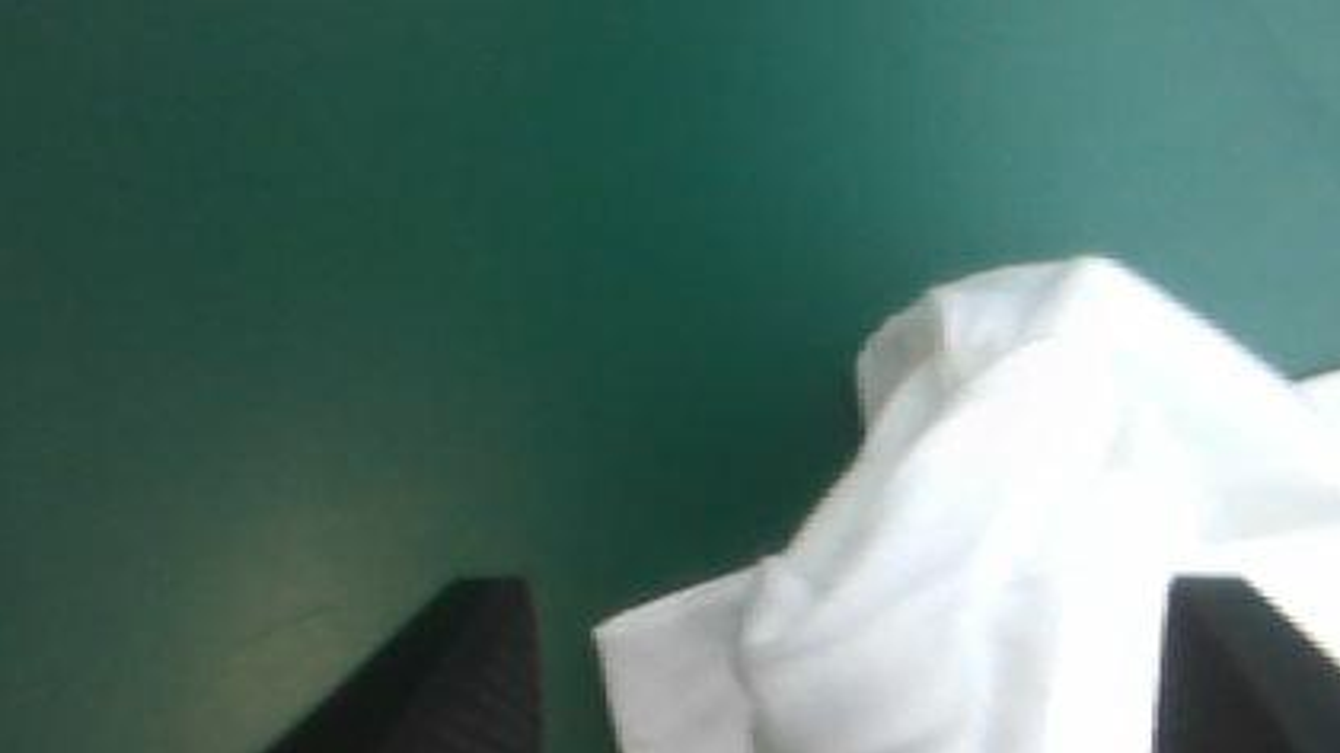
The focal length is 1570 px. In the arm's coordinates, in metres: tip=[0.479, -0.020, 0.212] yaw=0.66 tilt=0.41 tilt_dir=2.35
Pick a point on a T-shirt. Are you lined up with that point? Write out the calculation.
T-shirt: pixel (990, 671)
Where the gripper would land: (896, 516)
Offset right in the picture: about 0.013 m
Offset up in the picture: about -0.023 m
Picture right, in the arm's axes = (cos(yaw), sin(yaw)) = (cos(0.66), sin(0.66)) = (0.790, 0.613)
Picture up, in the arm's axes = (-sin(yaw), cos(yaw)) = (-0.613, 0.790)
Move = offset right * picture right + offset up * picture up = 0.013 * (0.790, 0.613) + (-0.023) * (-0.613, 0.790) = (0.024, -0.010) m
Target = tip + move = (0.479, -0.020) + (0.024, -0.010) = (0.503, -0.030) m
Length of the move = sqrt(0.024^2 + (-0.010)^2) = 0.026 m
Lined up (within 0.02 m)? 0.026 >= 0.02, so no
